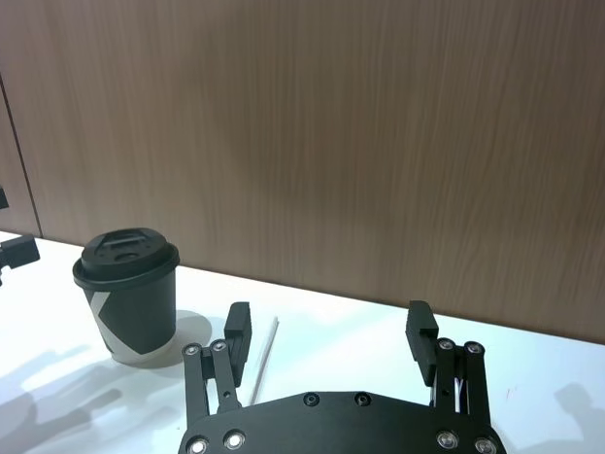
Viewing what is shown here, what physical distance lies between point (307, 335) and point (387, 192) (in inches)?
6.81

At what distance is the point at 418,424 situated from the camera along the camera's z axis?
0.345 ft

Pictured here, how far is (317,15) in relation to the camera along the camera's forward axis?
365 millimetres

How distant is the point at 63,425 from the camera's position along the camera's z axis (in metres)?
0.294

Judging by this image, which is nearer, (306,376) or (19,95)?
(306,376)

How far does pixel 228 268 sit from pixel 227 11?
30.5cm

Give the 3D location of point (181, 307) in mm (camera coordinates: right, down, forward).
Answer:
(-140, 93, 442)

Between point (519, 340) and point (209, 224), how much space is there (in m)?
0.382

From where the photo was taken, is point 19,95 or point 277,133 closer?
point 277,133

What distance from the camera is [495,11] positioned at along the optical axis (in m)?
0.317

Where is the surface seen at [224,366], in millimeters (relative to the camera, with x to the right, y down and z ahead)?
(-29, 53, 144)

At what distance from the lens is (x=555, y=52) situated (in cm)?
31.3

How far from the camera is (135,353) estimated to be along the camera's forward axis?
34.7cm

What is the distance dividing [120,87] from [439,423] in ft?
1.658

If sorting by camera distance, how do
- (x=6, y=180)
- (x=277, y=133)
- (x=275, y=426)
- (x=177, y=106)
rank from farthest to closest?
(x=6, y=180), (x=177, y=106), (x=277, y=133), (x=275, y=426)

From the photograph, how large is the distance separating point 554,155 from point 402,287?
0.200 m

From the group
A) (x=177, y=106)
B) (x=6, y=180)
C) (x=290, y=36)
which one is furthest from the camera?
(x=6, y=180)

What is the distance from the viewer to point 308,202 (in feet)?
1.443

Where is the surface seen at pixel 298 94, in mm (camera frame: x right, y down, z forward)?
(-4, -138, 399)

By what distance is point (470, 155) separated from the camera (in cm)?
36.3

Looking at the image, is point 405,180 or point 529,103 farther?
point 405,180

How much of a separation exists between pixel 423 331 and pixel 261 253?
0.345 meters

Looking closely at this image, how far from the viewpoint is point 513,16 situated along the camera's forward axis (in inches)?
12.35
